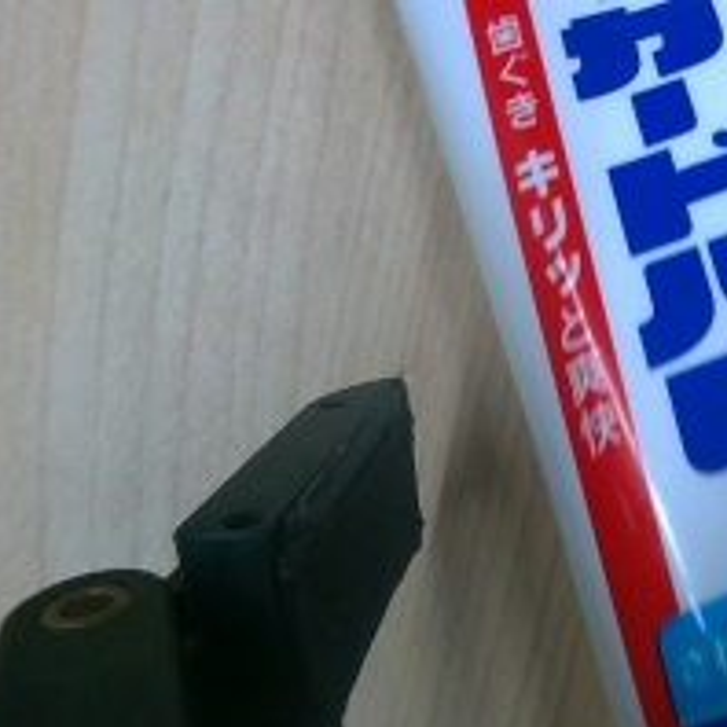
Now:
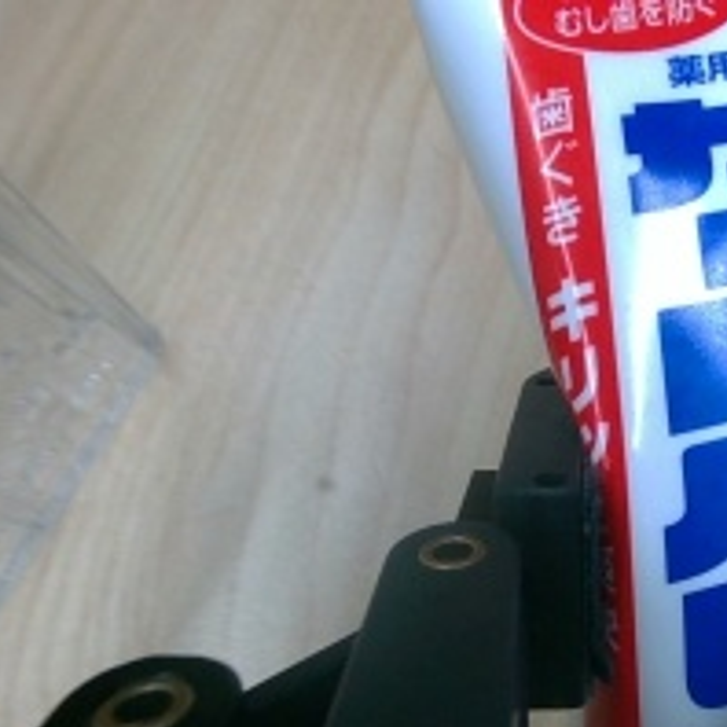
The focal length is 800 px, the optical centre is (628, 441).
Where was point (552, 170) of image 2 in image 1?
moved
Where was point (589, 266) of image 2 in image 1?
moved
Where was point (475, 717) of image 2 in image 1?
on the gripper
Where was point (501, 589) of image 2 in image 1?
on the gripper
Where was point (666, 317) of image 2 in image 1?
moved
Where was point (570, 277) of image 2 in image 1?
moved
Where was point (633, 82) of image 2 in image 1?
moved
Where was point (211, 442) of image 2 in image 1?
out of view
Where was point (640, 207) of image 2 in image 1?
moved
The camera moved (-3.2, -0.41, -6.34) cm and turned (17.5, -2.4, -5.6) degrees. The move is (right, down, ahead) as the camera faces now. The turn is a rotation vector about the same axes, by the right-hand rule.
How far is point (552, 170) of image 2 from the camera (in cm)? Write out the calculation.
Match in image 1: it moved, so can't triangulate
Depth by eye: about 8.0 cm
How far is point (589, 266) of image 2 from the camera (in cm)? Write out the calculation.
Match in image 1: it moved, so can't triangulate
Depth by eye: about 8.2 cm
